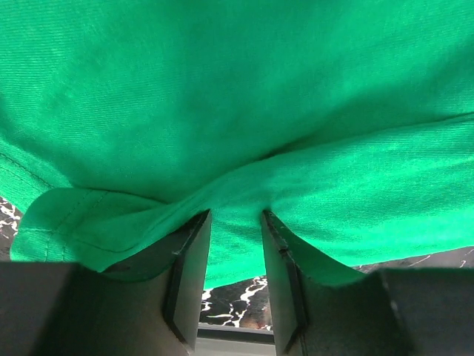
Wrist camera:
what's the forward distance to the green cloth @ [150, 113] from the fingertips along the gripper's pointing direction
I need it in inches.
0.2
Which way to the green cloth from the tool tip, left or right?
left
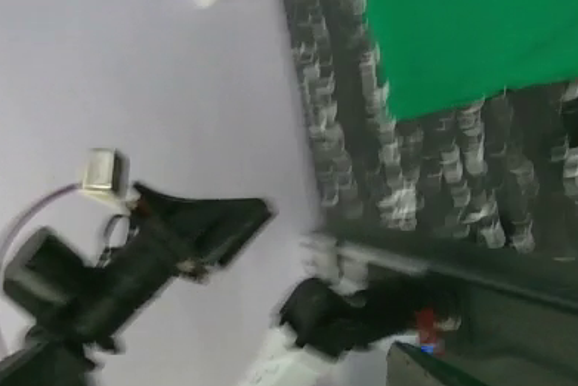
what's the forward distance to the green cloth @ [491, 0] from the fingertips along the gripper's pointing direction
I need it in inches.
14.0
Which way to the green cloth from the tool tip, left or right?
right
